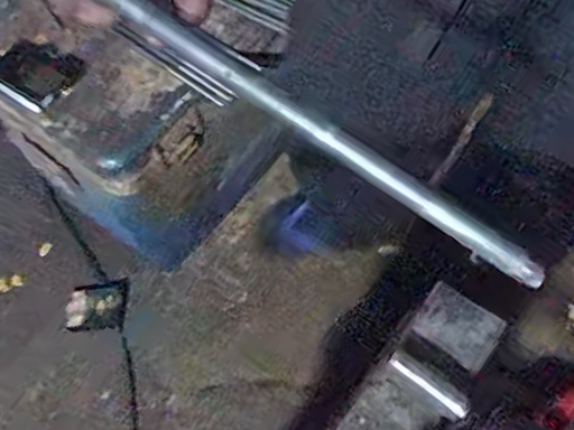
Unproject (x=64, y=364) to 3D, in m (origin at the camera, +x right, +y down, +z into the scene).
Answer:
(-0.353, 0.237, 1.016)

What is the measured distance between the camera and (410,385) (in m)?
0.302

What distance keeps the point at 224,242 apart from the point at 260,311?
0.137m

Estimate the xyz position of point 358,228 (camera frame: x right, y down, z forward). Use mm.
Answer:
(122, 24, 1106)

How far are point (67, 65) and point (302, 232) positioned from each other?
0.489 metres

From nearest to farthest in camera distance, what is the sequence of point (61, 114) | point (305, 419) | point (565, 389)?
point (565, 389)
point (61, 114)
point (305, 419)

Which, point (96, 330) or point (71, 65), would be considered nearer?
point (71, 65)

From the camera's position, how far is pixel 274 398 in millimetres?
1013

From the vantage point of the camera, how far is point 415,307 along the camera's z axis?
1055 millimetres

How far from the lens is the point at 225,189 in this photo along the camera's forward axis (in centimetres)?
114.8

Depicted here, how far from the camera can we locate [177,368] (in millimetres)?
1030

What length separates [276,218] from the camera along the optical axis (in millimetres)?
1134

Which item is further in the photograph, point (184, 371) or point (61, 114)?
point (184, 371)

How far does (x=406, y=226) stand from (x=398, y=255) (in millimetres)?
51

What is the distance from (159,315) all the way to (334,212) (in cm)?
34.4

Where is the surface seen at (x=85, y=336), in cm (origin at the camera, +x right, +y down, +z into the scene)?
(-32.3, 19.5, 103.1)

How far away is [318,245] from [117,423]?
1.418 ft

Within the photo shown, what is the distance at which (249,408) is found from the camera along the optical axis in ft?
3.300

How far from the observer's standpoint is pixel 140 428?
3.216 ft

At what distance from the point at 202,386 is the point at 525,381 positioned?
780 millimetres

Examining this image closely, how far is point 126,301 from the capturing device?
3.498 feet

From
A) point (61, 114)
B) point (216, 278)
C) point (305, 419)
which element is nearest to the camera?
point (61, 114)

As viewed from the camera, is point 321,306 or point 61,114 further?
point 321,306
